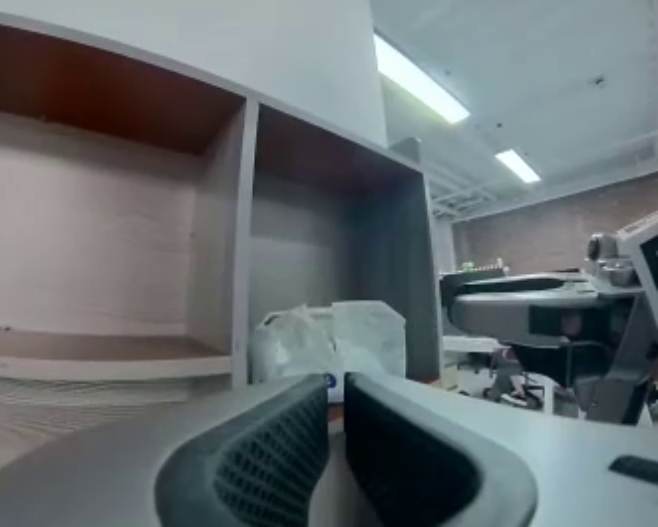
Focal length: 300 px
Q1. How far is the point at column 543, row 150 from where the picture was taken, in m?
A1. approx. 3.069 m

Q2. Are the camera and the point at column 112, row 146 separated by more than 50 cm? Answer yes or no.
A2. no

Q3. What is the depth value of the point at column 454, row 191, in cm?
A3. approx. 432.7 cm

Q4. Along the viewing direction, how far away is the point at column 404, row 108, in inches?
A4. approx. 103.7 in

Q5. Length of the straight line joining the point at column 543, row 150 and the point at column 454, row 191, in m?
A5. approx. 1.488 m

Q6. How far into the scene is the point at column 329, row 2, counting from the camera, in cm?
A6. approx. 55.1 cm

